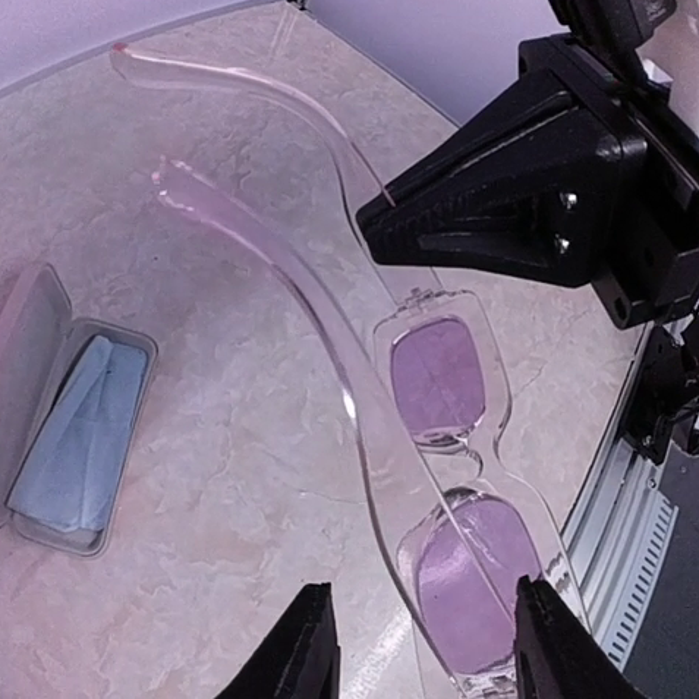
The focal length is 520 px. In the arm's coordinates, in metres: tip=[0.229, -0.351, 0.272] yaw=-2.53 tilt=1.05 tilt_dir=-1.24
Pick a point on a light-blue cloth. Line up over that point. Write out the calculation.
Light-blue cloth: at (68, 482)
Going straight down, the gripper lands at: (253, 612)
Offset right in the image ~ -0.134 m
Offset up in the image ~ 0.065 m
Image right, in the arm's axes = (cos(yaw), sin(yaw)) = (cos(-2.53), sin(-2.53)) = (-0.819, -0.574)
Image up, in the arm's axes = (-sin(yaw), cos(yaw)) = (0.574, -0.819)
Move = offset right * image right + offset up * image up = -0.134 * (-0.819, -0.574) + 0.065 * (0.574, -0.819) = (0.147, 0.024) m
Target = tip + move = (0.229, -0.351) + (0.147, 0.024) = (0.376, -0.327) m
Length of the move = sqrt(0.147**2 + 0.024**2) = 0.149 m
Lined up already (within 0.02 m)? 0.149 >= 0.02, so no
